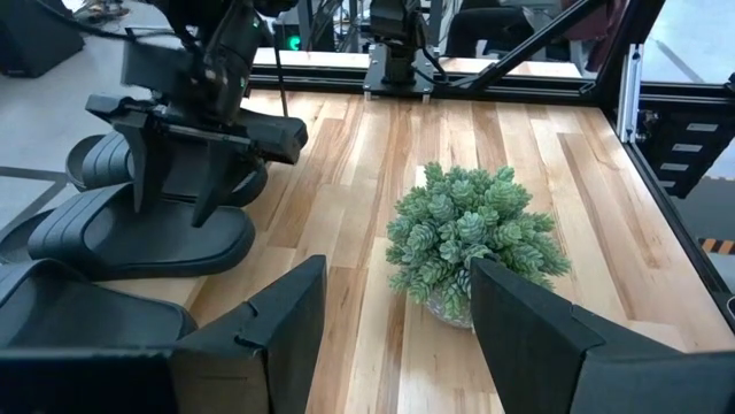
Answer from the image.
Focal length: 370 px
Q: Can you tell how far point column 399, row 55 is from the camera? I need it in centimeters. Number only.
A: 66.5
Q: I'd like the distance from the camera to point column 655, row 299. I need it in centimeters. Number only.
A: 39.0
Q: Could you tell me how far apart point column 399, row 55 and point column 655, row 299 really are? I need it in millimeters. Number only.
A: 525
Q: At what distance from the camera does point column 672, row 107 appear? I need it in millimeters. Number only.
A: 644
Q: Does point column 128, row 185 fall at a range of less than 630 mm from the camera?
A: yes
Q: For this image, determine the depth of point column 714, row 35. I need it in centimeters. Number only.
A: 295.8
